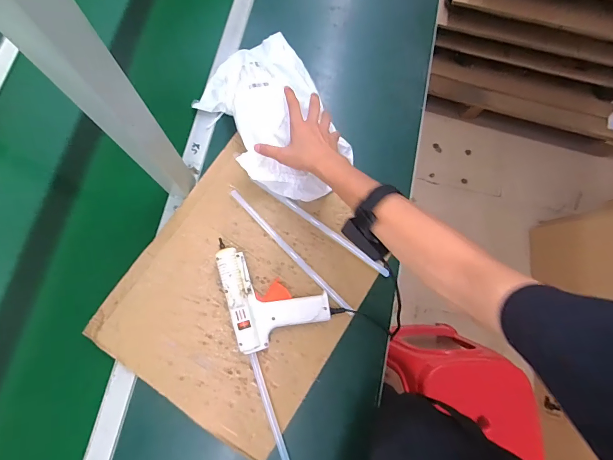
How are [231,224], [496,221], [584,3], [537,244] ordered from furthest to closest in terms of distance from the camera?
[496,221], [537,244], [584,3], [231,224]

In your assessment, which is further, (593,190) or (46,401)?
(593,190)

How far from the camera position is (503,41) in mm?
1301

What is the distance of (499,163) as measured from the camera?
1.425 metres

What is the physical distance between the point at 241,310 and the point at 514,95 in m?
1.436

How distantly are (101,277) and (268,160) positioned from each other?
63.2cm

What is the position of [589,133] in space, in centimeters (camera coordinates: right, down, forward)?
(109.0, -38.0, 144.4)

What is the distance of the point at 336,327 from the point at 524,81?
52.58 inches

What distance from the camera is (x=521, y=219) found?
4.915ft

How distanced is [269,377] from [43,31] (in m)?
0.545

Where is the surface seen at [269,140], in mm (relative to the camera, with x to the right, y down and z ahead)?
(-67, -158, 602)

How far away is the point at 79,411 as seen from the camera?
2.783 feet

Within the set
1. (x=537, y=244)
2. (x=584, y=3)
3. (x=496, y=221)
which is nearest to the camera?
(x=584, y=3)

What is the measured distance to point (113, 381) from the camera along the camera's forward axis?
1.862 ft

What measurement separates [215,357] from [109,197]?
0.546 meters

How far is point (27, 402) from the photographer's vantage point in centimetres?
75.7

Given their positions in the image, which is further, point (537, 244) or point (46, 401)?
point (537, 244)

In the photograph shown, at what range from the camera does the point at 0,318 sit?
57.0 centimetres

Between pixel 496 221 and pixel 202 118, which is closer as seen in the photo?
pixel 202 118

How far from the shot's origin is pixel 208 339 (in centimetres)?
59.1

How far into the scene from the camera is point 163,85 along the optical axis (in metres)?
0.775

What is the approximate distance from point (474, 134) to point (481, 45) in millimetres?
323

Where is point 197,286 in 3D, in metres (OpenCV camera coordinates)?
(-0.193, 0.097, 0.604)
